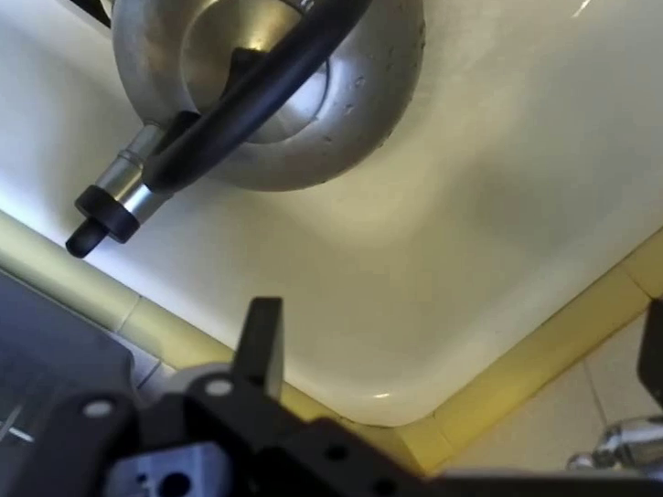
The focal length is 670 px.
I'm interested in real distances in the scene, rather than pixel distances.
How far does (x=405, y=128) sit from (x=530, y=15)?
0.371 ft

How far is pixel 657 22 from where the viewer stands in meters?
0.403

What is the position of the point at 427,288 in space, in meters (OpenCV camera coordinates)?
(0.068, 0.028, 0.472)

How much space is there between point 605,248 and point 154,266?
25.8 centimetres

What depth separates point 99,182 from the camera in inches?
14.94

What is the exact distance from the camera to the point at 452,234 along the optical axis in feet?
1.584

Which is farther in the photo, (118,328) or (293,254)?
(293,254)

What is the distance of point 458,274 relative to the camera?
450 mm

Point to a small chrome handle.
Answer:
(646, 443)

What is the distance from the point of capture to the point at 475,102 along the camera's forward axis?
1.574ft

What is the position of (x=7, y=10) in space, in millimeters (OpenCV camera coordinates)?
(-217, -160, 453)

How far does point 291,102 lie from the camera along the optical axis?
1.169ft

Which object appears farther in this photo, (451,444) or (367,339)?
(367,339)

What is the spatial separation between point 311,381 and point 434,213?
0.162 meters

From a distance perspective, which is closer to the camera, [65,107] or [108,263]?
[108,263]

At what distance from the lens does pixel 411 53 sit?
1.242 ft

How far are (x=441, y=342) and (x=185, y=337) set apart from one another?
161 millimetres

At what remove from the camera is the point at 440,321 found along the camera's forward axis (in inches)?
17.34
